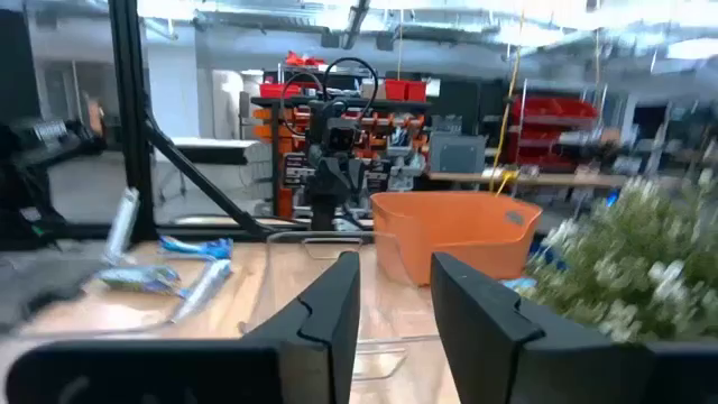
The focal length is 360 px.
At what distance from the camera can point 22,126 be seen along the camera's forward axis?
680mm

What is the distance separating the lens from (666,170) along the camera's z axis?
346.6 cm

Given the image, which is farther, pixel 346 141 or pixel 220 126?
pixel 220 126

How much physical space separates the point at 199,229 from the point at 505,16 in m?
4.195

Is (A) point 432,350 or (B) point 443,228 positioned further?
(B) point 443,228

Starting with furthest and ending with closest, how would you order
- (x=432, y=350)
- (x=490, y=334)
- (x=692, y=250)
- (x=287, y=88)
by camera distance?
(x=287, y=88), (x=432, y=350), (x=692, y=250), (x=490, y=334)

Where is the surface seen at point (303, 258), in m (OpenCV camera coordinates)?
(-0.105, 0.101, 0.671)

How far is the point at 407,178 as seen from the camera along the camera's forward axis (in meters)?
2.222

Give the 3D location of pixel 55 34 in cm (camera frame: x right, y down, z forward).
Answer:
(-304.7, -168.9, 362.1)

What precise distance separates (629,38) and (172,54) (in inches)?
194.54

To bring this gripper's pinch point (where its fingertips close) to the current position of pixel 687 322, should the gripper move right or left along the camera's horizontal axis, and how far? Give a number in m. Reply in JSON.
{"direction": "right", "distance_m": 0.169}

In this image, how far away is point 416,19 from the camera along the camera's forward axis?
3.934 m

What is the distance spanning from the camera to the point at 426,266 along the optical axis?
0.551 meters

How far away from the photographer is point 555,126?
146.57 inches

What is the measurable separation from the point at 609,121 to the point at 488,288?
465.5cm

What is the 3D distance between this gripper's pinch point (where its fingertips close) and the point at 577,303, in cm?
20.7

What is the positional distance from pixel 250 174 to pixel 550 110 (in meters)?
3.030

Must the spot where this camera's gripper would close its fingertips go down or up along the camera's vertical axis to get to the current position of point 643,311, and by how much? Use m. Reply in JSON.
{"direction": "down", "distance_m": 0.046}

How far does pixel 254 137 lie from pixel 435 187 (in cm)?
136.5

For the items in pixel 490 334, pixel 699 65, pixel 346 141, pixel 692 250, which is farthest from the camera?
pixel 699 65

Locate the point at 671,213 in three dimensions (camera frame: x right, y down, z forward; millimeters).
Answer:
(198, 7, 231)

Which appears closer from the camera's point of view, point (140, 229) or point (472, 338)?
point (472, 338)

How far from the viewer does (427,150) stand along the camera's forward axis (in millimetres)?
2281

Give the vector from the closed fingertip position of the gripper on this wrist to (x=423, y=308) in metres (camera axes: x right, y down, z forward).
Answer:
(0.077, 0.128, 0.403)

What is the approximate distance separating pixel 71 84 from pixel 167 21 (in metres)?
1.213

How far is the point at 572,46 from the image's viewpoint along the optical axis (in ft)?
12.646

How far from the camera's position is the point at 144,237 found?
0.709 meters
